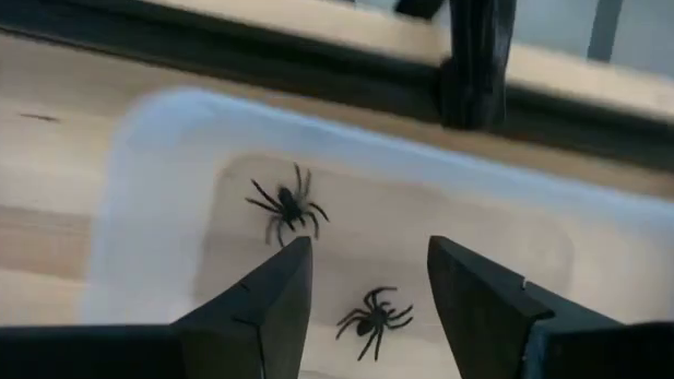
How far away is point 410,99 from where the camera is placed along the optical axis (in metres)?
0.140

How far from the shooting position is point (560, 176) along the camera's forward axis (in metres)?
0.160

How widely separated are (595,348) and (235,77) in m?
0.144

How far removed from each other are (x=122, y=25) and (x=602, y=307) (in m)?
0.240

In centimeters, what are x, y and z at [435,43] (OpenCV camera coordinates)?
(4.2, -6.3, 15.1)

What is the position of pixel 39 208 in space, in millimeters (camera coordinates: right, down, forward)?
(-125, 8, 149)

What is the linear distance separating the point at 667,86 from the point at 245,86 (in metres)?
0.194

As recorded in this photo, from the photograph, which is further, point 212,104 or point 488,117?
point 212,104

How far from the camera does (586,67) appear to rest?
0.523 ft

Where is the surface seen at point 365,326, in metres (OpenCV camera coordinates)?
(0.013, 0.060, 0.156)

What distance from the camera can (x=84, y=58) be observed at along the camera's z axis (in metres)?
0.148

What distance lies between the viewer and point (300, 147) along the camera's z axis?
15.4 cm

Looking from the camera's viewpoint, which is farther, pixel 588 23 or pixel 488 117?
pixel 588 23

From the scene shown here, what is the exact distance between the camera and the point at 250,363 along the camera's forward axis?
54 millimetres

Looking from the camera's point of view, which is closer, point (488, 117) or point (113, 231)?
point (488, 117)

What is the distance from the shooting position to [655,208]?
163mm

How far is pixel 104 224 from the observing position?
0.493 ft

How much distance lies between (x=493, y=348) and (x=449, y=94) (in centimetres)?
9.2

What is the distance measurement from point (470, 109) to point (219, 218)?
111mm

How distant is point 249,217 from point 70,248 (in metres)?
0.076

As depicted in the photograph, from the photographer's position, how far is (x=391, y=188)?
0.156m
